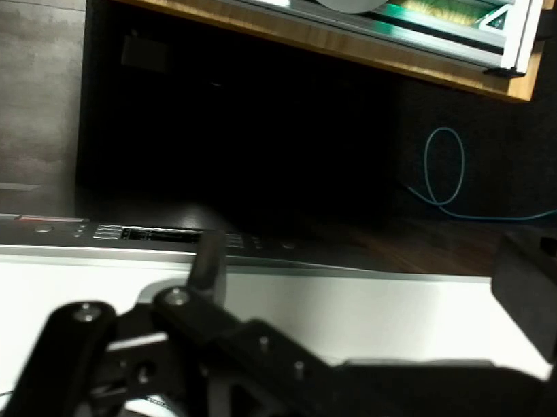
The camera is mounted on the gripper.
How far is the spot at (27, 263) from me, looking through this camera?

51.6 cm

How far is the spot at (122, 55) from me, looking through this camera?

143.1 cm

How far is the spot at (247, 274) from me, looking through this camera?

60.0 cm

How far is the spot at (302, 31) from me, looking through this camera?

65.4 cm

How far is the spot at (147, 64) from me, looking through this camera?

144.1 cm

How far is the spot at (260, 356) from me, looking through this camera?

8.9 cm

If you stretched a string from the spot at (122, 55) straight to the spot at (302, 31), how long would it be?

94.0 cm

